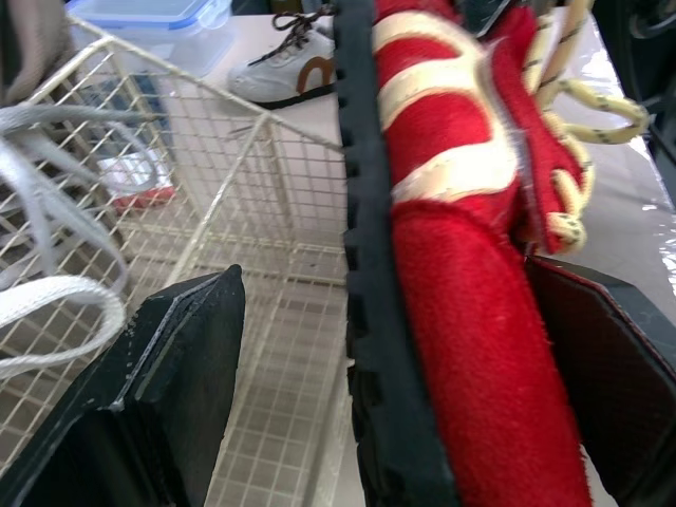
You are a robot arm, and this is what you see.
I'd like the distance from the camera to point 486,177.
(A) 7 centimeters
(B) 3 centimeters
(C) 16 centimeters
A
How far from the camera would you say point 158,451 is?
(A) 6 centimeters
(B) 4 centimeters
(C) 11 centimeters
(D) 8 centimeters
A
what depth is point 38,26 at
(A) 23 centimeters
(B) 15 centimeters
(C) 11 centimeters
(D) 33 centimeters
B
